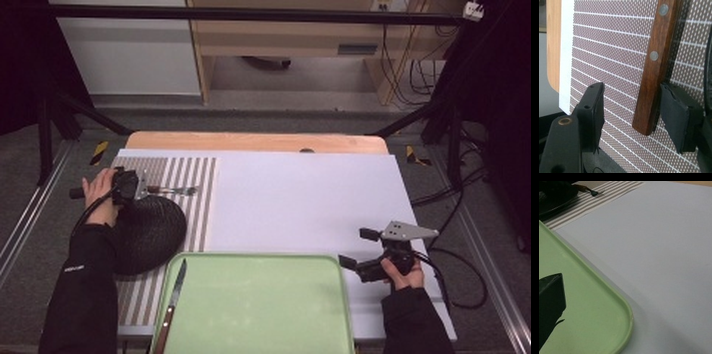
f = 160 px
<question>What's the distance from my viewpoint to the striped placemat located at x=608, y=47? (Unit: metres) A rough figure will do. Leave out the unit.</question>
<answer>0.15</answer>
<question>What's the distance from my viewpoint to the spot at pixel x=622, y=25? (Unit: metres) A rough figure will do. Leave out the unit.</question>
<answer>0.13</answer>
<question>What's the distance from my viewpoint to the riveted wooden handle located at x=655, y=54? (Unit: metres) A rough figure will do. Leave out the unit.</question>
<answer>0.09</answer>
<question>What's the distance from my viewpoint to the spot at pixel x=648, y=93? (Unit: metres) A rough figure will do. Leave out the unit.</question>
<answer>0.10</answer>
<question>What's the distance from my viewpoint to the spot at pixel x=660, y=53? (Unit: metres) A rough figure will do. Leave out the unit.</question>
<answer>0.09</answer>
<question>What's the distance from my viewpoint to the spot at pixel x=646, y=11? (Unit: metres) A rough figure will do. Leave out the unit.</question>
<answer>0.11</answer>
